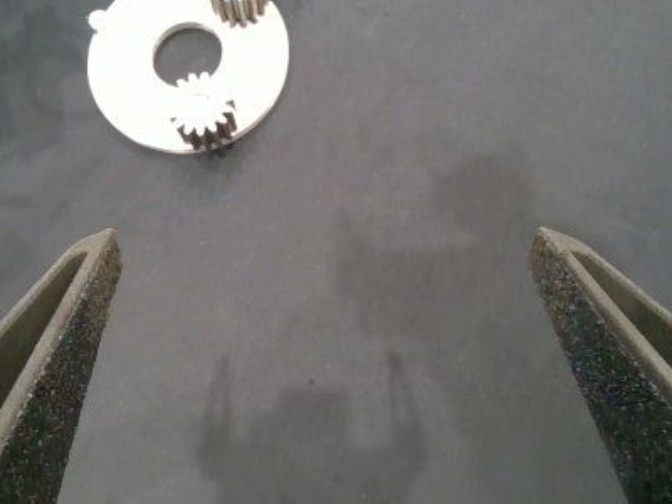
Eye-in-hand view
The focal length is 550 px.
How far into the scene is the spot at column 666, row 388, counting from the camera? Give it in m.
about 0.085 m
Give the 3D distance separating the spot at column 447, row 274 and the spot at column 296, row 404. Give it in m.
about 0.120 m
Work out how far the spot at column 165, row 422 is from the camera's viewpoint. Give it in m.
about 0.315 m
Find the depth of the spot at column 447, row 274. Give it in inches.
about 13.4 in
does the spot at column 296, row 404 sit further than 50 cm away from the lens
no
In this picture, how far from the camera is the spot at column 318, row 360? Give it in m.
about 0.326 m
